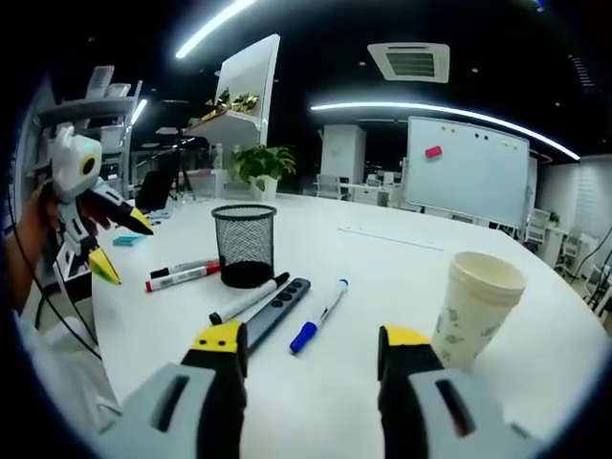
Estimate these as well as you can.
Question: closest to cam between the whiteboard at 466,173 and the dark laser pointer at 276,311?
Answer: The dark laser pointer is nearer.

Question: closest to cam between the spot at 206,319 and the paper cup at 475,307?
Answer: The paper cup at 475,307 is nearer.

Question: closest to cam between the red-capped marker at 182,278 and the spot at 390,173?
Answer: The red-capped marker at 182,278 is nearer.

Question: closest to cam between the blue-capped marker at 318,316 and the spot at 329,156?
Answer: The blue-capped marker at 318,316 is nearer.

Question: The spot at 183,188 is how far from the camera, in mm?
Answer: The spot at 183,188 sits about 1047 mm away.

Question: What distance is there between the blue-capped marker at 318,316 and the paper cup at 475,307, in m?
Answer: It comes to 0.16 m.

